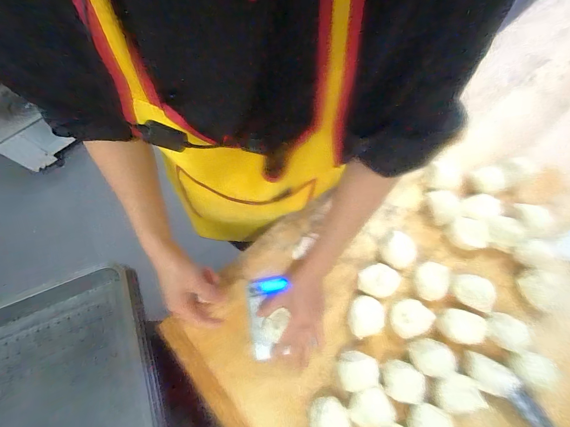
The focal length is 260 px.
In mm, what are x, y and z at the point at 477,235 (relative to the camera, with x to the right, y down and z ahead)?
(350, 40, 476)

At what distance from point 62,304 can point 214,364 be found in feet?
1.081

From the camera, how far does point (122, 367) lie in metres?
0.473

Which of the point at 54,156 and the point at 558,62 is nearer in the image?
the point at 558,62

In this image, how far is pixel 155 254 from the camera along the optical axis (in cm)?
36.1

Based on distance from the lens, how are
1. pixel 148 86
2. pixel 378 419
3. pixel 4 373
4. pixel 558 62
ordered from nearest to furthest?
pixel 148 86
pixel 378 419
pixel 4 373
pixel 558 62

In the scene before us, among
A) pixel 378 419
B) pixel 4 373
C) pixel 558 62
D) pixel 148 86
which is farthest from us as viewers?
pixel 558 62

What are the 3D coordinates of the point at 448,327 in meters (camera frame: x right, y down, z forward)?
(0.269, 0.189, 0.432)

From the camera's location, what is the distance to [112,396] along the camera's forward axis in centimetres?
45.6

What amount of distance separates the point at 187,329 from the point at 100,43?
17.20 inches

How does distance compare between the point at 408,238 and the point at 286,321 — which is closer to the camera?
the point at 286,321

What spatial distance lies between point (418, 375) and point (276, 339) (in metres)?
0.221

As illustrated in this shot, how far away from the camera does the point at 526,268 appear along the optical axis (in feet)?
1.458

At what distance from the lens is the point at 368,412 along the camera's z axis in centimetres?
39.5

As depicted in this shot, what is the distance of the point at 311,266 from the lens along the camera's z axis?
1.327 feet

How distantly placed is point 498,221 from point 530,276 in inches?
4.06

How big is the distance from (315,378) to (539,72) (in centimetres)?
89.8

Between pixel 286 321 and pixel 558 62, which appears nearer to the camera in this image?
pixel 286 321

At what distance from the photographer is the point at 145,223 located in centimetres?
36.0

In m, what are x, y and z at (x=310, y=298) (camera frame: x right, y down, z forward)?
(0.039, 0.130, 0.397)

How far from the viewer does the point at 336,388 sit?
1.365ft

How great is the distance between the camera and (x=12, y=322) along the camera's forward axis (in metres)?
0.499
